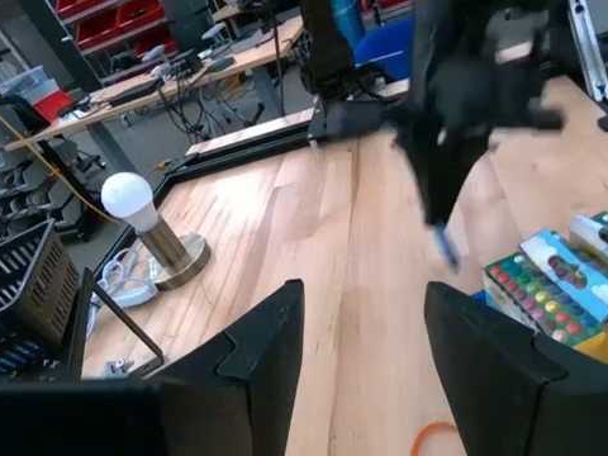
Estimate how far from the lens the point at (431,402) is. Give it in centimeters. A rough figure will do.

30 cm.

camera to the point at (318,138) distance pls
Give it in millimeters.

719 mm.

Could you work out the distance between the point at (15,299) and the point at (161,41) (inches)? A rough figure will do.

183 in.

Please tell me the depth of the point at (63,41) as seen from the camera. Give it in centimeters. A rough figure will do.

449 cm.

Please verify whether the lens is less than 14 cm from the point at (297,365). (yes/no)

Yes.

